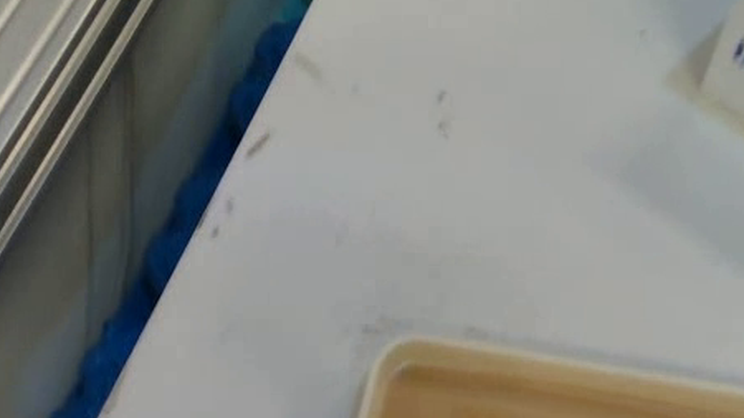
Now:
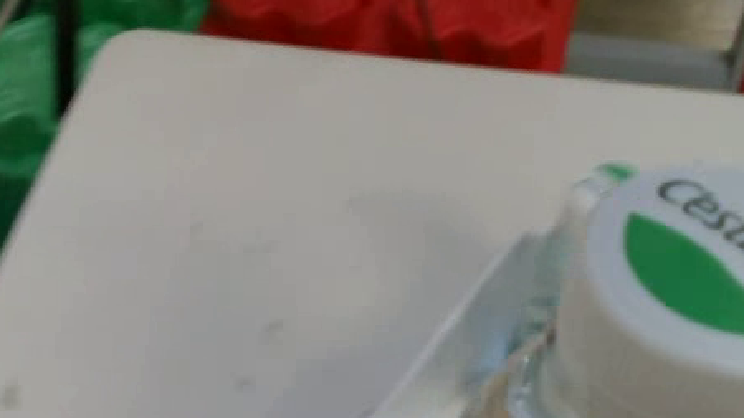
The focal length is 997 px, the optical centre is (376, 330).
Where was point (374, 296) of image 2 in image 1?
out of view
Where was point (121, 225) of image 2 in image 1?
out of view
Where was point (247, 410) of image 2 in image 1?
out of view
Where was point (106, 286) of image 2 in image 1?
out of view
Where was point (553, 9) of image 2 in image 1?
out of view
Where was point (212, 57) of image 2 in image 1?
out of view
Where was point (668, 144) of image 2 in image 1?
out of view
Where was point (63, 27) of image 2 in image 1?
out of view
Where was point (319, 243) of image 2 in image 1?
out of view
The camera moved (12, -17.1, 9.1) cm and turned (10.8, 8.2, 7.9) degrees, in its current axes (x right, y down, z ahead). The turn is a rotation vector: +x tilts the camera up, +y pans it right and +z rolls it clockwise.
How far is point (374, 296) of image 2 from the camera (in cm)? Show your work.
Match in image 1: out of view, so can't triangulate
Estimated depth: about 57.6 cm
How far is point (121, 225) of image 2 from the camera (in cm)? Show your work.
Match in image 1: out of view, so can't triangulate
Estimated depth: about 61.4 cm
